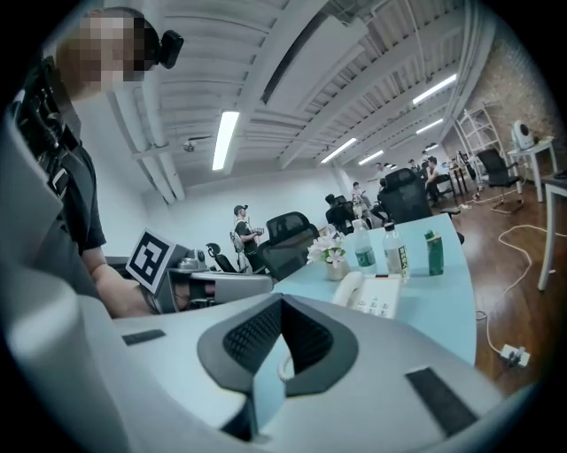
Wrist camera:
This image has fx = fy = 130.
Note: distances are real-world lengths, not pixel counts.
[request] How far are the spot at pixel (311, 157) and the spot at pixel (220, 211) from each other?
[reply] about 3.40 metres
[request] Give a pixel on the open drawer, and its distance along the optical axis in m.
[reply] No open drawer in view, so I can't say.
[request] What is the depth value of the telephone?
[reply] about 0.27 metres
